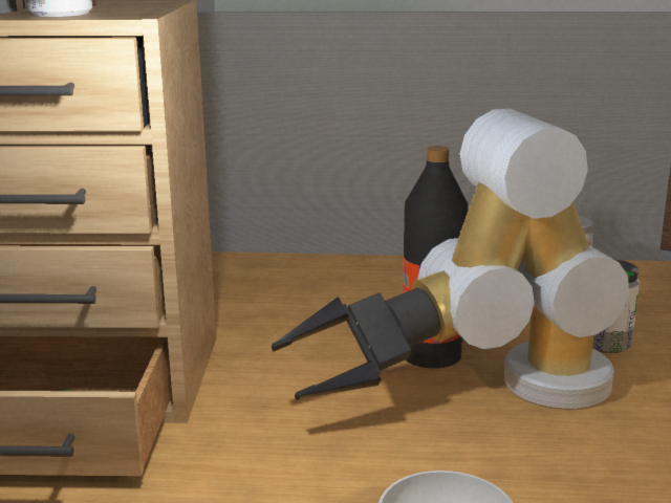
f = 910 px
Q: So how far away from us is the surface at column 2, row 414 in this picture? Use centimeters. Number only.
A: 99.6
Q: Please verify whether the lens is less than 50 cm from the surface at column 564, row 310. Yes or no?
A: no
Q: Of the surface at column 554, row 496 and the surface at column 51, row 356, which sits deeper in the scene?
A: surface at column 51, row 356
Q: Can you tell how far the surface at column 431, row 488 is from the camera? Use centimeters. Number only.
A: 98.5
